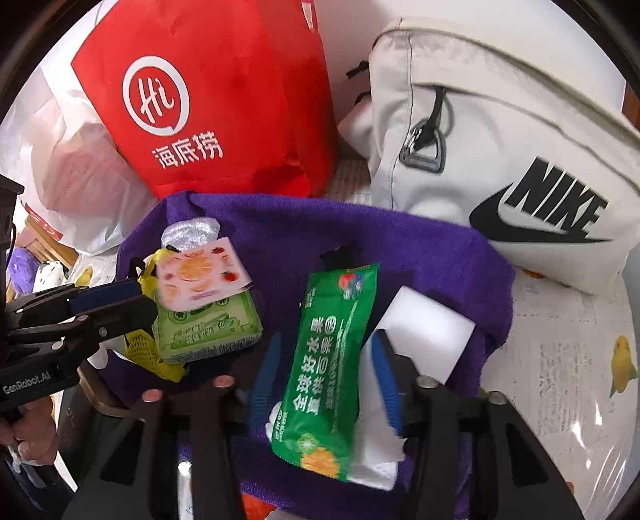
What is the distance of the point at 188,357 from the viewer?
139 millimetres

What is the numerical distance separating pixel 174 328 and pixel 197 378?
0.052 meters

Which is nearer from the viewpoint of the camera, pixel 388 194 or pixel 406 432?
pixel 406 432

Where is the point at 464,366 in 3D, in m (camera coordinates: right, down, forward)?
(0.080, 0.054, 0.118)

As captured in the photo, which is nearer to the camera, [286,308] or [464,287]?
[464,287]

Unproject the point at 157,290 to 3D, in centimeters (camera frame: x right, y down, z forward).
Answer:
(-11.9, 1.3, 14.5)

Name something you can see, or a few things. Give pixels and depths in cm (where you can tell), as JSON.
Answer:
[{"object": "fruit-print cloth", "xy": [568, 360]}, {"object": "green snack packet", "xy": [332, 360], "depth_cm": 12.7}, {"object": "cream Nike bag", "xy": [500, 140], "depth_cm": 11.1}, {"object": "white sponge block", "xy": [424, 339], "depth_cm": 11.6}, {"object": "container", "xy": [420, 247], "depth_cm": 17.2}]

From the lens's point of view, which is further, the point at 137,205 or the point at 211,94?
the point at 137,205

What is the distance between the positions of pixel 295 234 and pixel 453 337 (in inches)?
6.03

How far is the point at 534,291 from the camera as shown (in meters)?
0.158

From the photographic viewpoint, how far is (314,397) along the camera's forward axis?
11.9 centimetres

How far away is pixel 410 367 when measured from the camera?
0.286 ft

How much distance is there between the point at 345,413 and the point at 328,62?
31.3 cm

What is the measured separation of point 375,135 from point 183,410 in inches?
8.33

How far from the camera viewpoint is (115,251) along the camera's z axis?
27.4cm

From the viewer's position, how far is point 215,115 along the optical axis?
148 millimetres

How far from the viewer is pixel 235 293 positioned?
6.27 inches

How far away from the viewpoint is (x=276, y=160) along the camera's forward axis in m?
0.181
